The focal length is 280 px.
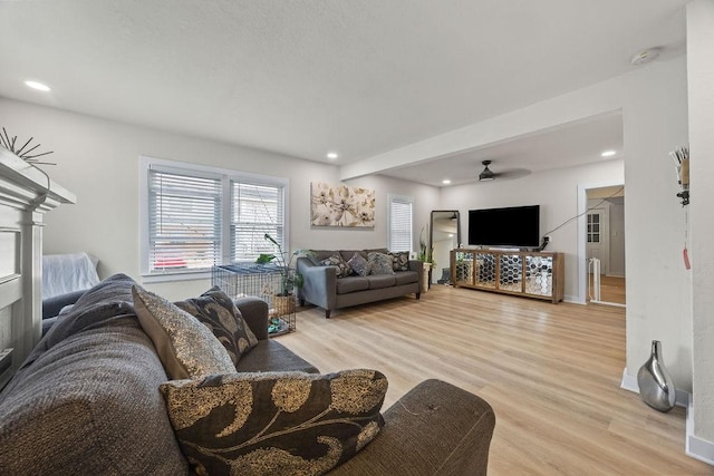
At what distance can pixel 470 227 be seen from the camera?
5.89 meters

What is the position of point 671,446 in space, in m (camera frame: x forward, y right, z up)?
(1.46, 1.65, -1.10)

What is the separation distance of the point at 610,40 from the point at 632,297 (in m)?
1.71

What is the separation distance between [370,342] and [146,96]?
3.07 m

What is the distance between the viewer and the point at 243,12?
1.53 meters

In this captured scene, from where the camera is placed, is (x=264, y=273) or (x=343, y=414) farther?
(x=264, y=273)

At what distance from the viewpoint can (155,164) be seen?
3.20 metres

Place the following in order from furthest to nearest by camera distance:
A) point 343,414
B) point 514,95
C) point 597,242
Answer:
point 597,242, point 514,95, point 343,414

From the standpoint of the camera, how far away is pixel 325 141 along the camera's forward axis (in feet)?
11.6

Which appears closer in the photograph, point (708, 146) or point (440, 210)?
point (708, 146)

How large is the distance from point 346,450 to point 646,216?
2.48 metres

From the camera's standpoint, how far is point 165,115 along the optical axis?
280 cm

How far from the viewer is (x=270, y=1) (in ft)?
4.79

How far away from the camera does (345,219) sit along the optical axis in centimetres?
491

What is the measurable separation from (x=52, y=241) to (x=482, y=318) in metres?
4.81

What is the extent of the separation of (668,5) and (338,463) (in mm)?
2577

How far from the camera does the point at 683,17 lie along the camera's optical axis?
5.08 ft

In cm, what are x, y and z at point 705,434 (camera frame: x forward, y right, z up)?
(138, 173, -97)

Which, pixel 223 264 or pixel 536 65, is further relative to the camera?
pixel 223 264

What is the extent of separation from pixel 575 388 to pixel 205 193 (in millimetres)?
4175

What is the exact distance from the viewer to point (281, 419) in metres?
0.57

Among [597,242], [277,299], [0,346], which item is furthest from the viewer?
[597,242]

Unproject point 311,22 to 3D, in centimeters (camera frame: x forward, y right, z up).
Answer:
(160, -26, 124)
